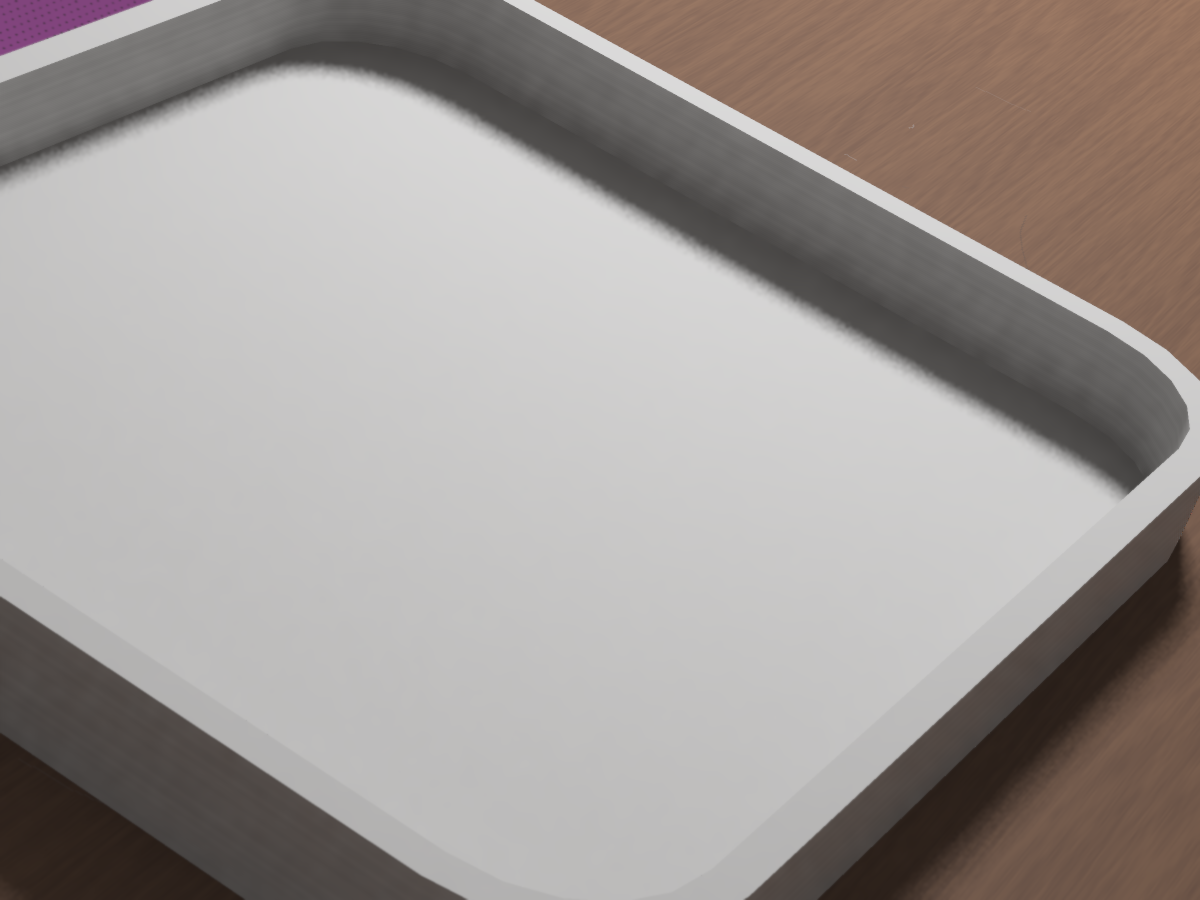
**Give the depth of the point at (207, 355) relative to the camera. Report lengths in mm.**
608

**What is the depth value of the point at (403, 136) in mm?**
701

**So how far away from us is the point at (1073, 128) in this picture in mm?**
811

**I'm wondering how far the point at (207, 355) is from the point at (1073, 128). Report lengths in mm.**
287

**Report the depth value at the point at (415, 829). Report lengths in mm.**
511

